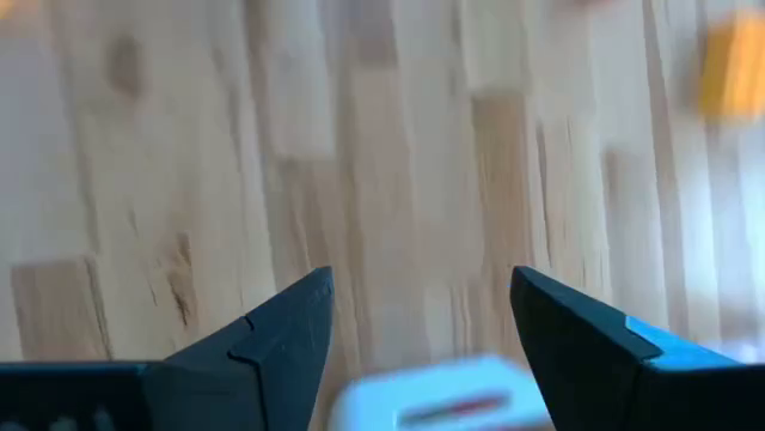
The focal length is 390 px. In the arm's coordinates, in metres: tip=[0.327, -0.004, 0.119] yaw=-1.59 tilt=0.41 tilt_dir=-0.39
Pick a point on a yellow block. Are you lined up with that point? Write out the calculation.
Yellow block: pixel (734, 65)
Going straight down, the gripper lands at: (374, 251)
Offset right in the image: about 0.242 m
Offset up in the image: about 0.124 m
Image right, in the arm's axes = (cos(yaw), sin(yaw)) = (cos(-1.59), sin(-1.59)) = (-0.019, -1.000)
Image up, in the arm's axes = (-sin(yaw), cos(yaw)) = (1.000, -0.019)
Move = offset right * image right + offset up * image up = 0.242 * (-0.019, -1.000) + 0.124 * (1.000, -0.019) = (0.119, -0.244) m
Goal = tip + move = (0.327, -0.004) + (0.119, -0.244) = (0.446, -0.248) m
Length of the move = sqrt(0.119^2 + (-0.244)^2) = 0.271 m
Lined up (within 0.02 m)? 0.271 >= 0.02, so no
